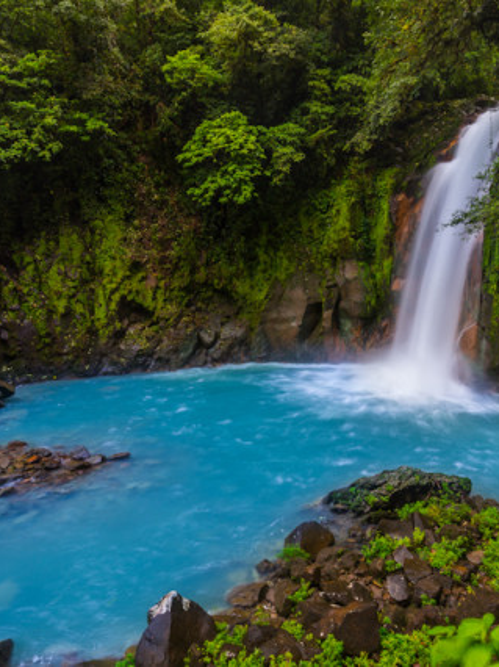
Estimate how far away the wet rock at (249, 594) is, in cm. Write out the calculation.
Edges: (226, 600), (266, 591)
Physical size: about 40.5 cm
Size in the image = sqrt((266 - 226)^2 + (600 - 591)^2) = 41 px
Focal length: about 400 px
Depth = focal length * physical size / size in the image = 400 * 40.5 / 41 = 395.1 cm
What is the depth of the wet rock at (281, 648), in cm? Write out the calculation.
Edges: (258, 649), (302, 649)
Physical size: about 31.2 cm
Size in the image = 302 - 258 = 44 px
Depth = focal length * physical size / size in the image = 400 * 31.2 / 44 = 283.6 cm
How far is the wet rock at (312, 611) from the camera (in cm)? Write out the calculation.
Edges: (297, 618), (328, 602)
Physical size: about 28.6 cm
Size in the image = sqrt((328 - 297)^2 + (618 - 602)^2) = 35 px
Depth = focal length * physical size / size in the image = 400 * 28.6 / 35 = 326.9 cm
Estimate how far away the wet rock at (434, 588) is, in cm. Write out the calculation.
Edges: (413, 587), (451, 587)
Physical size: about 33.3 cm
Size in the image = 451 - 413 = 38 px
Depth = focal length * physical size / size in the image = 400 * 33.3 / 38 = 350.5 cm
